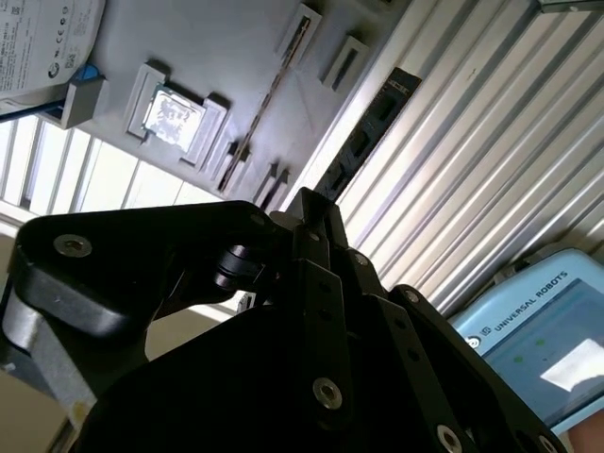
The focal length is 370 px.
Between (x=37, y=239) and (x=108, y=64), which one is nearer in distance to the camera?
(x=37, y=239)

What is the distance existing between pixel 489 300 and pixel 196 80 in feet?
1.010

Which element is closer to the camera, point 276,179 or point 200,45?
point 200,45

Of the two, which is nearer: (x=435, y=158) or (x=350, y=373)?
(x=350, y=373)

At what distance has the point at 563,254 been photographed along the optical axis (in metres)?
0.314

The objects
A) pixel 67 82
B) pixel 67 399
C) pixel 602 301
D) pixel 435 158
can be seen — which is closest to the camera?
pixel 67 399

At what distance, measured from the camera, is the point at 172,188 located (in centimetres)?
31.8

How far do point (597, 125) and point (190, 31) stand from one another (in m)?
0.318

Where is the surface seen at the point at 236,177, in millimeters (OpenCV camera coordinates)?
(-49, -36, 284)

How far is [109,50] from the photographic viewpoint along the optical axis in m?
0.259

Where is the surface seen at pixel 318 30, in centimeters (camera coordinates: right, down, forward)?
(1.2, -13.4, 25.5)

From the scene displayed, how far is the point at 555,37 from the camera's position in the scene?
0.262m

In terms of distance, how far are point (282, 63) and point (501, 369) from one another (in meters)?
0.359

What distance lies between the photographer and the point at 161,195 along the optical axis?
1.055 ft

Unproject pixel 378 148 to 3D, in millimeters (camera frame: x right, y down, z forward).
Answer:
(63, -62, 302)

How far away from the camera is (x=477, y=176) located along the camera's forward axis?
313mm

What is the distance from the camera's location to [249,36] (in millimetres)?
256

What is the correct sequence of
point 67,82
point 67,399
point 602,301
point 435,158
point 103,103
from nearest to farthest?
1. point 67,399
2. point 67,82
3. point 103,103
4. point 435,158
5. point 602,301

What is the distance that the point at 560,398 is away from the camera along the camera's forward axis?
40.6 cm

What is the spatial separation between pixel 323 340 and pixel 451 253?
309 mm

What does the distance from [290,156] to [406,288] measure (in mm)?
198

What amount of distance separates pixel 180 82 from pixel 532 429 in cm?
27.8

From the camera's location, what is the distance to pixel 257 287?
4.27 inches
